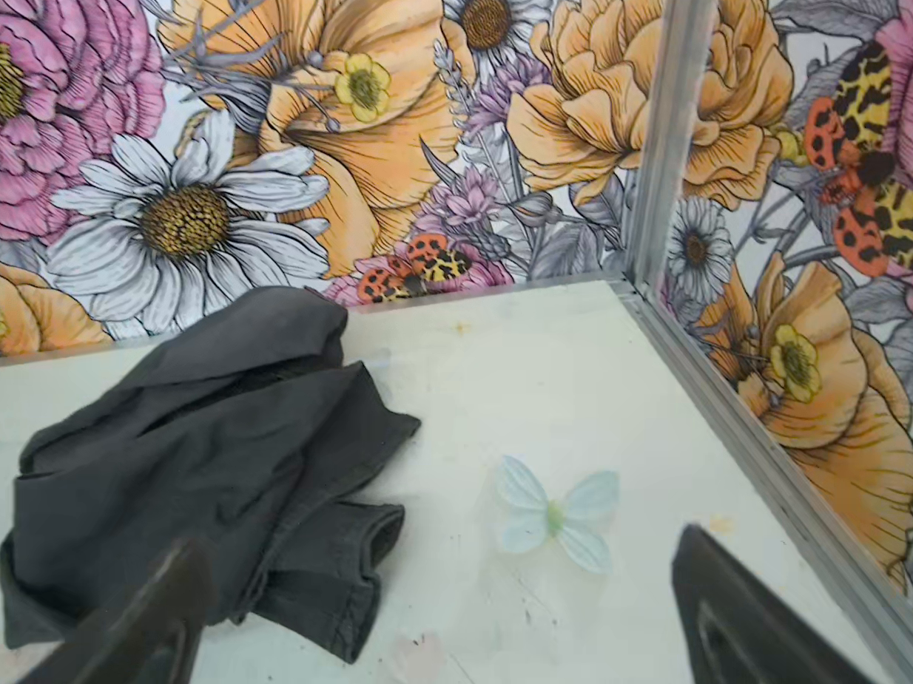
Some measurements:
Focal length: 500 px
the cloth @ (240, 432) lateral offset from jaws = 14.1 cm left
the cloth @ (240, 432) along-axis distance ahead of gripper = 21.2 cm
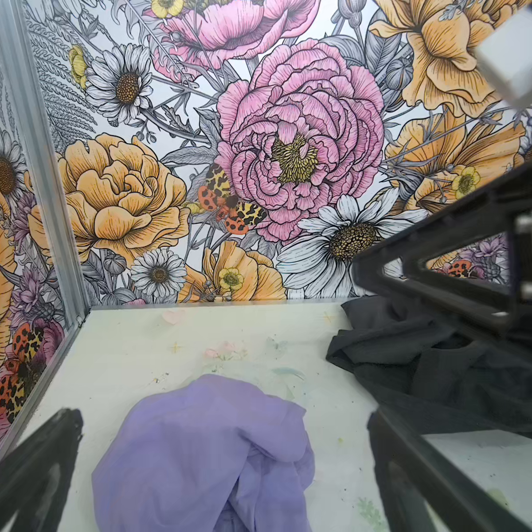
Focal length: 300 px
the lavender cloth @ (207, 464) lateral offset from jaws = 1.6 cm left
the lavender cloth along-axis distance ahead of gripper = 12.3 cm
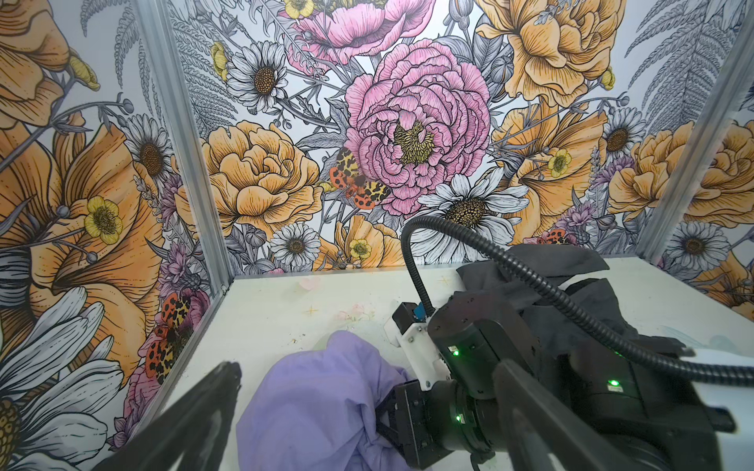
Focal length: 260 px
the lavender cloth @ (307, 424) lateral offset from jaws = 6.7 cm left
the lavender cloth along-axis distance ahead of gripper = 11.8 cm
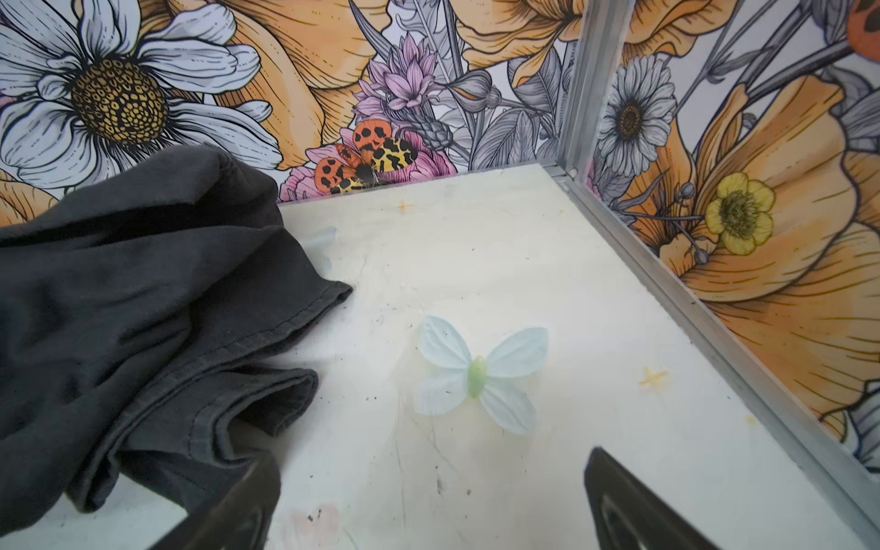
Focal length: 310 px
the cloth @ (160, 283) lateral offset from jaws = 16.6 cm left
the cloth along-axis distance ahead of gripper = 11.3 cm
